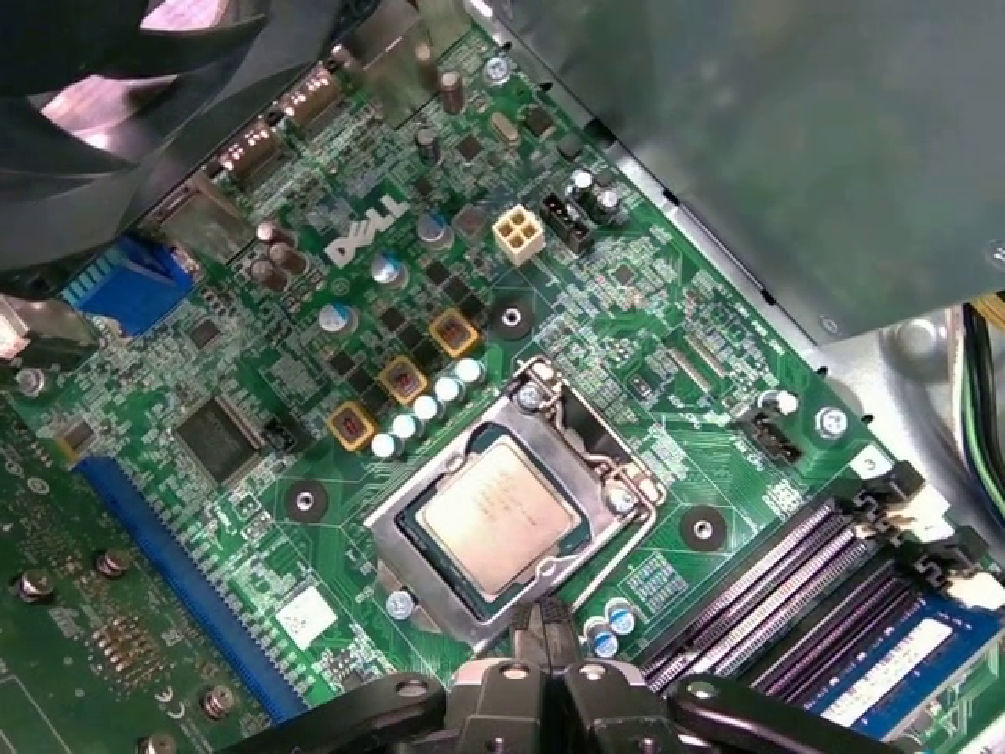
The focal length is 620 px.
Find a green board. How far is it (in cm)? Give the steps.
Location: (665, 349)
Edges: (245, 621), (661, 213)
Span in the image = sqrt((661 - 245)**2 + (621 - 213)**2) = 583 px
Real span ~ 15.9 cm
Depth = focal length * real span / span in the image = 620 * 15.9 / 583 = 16.9 cm
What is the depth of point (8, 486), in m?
0.14
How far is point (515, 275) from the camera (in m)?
0.17
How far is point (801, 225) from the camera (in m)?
0.14
